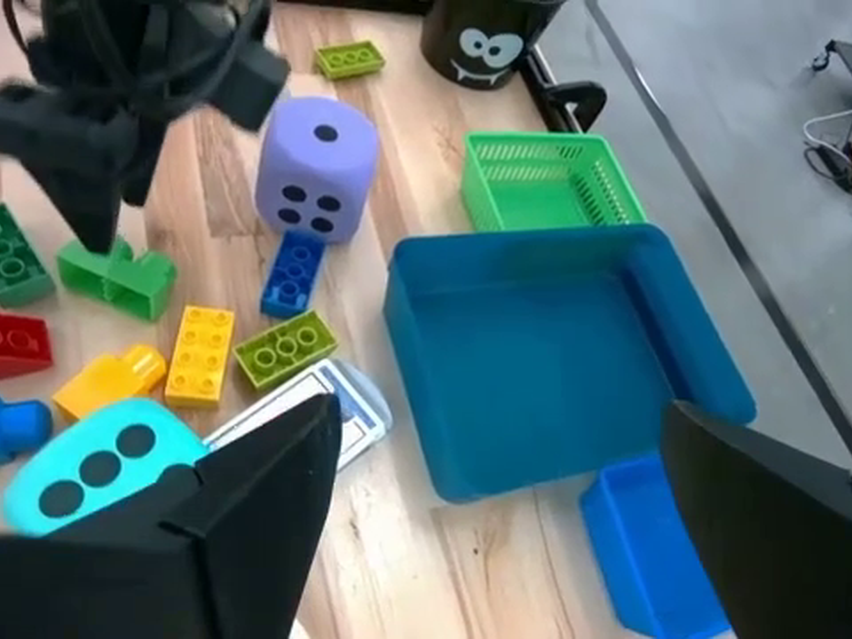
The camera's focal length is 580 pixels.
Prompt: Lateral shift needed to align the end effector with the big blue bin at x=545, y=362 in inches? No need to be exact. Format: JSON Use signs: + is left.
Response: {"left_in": -3}

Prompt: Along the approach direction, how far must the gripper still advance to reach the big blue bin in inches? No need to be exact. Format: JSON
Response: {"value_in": 13}

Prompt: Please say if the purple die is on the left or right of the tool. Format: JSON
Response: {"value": "left"}

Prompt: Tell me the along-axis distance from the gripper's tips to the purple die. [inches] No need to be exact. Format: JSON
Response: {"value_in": 12}

